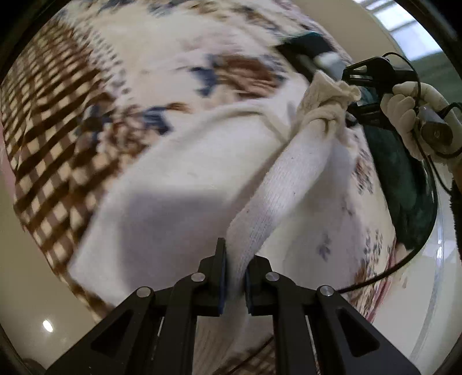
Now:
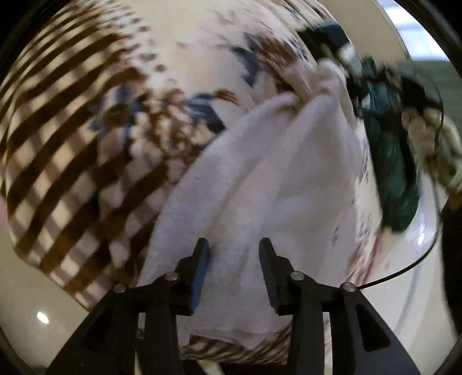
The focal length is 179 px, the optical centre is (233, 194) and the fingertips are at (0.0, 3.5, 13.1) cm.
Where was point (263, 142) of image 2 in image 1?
[209, 141]
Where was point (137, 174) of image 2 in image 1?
[99, 165]
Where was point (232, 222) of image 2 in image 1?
[173, 209]
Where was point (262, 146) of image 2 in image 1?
[209, 144]
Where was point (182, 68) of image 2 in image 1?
[143, 89]
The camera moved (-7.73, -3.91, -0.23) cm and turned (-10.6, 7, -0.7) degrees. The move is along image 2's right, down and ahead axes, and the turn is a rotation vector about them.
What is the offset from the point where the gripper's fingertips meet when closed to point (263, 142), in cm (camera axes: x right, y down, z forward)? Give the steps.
In image 1: (209, 141)
Lens distortion: small
With the camera's turn undone = (209, 141) rotated by (10.6, -7, 0.7) degrees = (184, 100)
Parallax in x = 184 - 263 = -79 px
Pixels from centre = 184 - 233 = -49 px
Depth = (focal length * move right - pixels from centre * move ahead) / parallax = (179 * (-7.73) - (-49) * (-0.23)) / (-79) = (-1383.67 - 11.27) / (-79) = -1394.94 / (-79) = 17.7 cm
Right of the camera ~ 3.1 cm
Down from the camera ~ -5.4 cm
Offset = (right, down, depth) - fingertips = (3.1, -5.4, 17.7) - (0.0, 3.5, 13.1) = (3.1, -8.9, 4.6) cm
Between the fingers? no
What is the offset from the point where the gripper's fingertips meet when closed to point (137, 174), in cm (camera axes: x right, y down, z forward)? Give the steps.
In image 1: (99, 165)
Lens distortion: too large to triangulate
Depth by eye ~ 11.1 cm
Right of the camera ~ -6.7 cm
Down from the camera ~ -1.4 cm
Offset = (right, down, depth) - fingertips = (-6.7, -1.4, 11.1) - (0.0, 3.5, 13.1) = (-6.7, -4.9, -2.0) cm
Between the fingers? no
